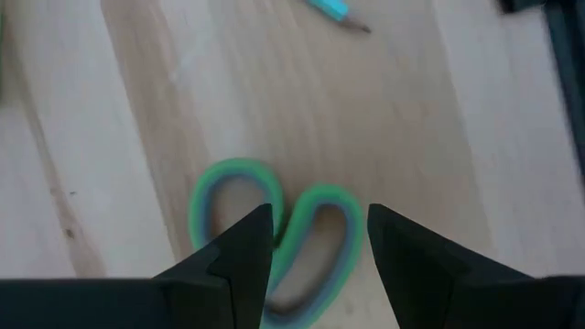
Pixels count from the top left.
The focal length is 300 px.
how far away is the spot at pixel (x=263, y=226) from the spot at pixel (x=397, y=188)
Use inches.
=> 2.8
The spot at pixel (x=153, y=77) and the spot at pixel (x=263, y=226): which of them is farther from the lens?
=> spot at pixel (x=153, y=77)
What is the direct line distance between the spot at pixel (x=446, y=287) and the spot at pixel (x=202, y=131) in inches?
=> 4.2
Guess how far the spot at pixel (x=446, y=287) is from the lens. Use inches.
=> 2.4
